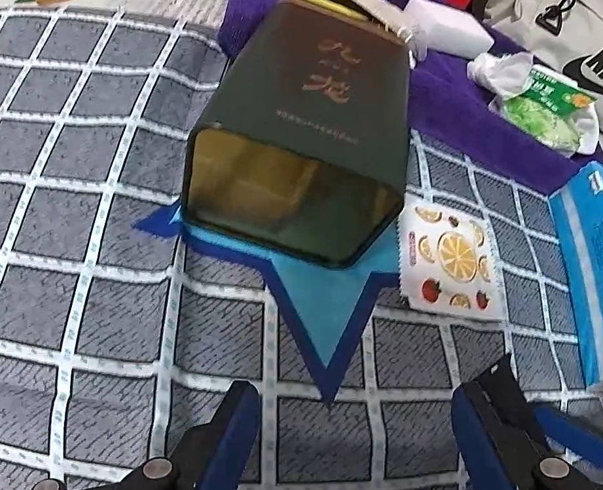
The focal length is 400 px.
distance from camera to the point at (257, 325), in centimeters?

Estimated at 15.9 cm.

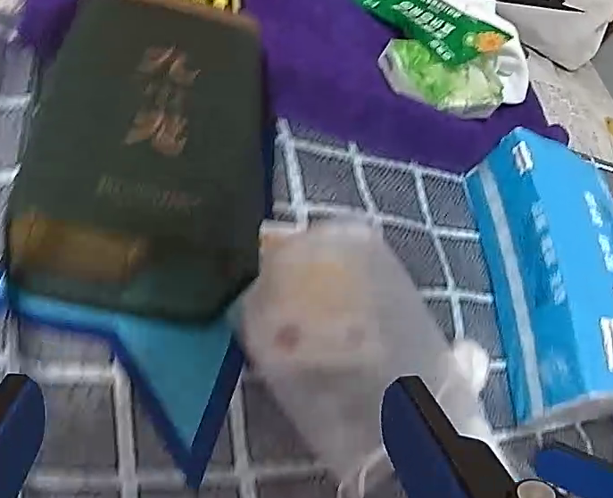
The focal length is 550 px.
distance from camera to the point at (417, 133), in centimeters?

Estimated at 30.3 cm.

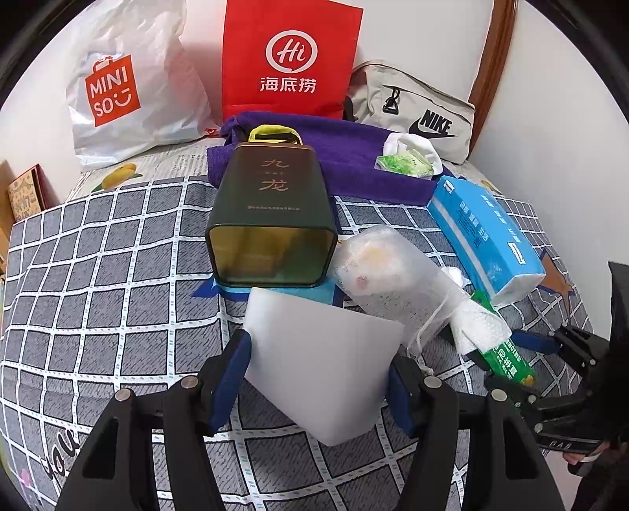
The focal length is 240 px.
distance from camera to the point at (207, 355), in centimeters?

Estimated at 13.7 cm.

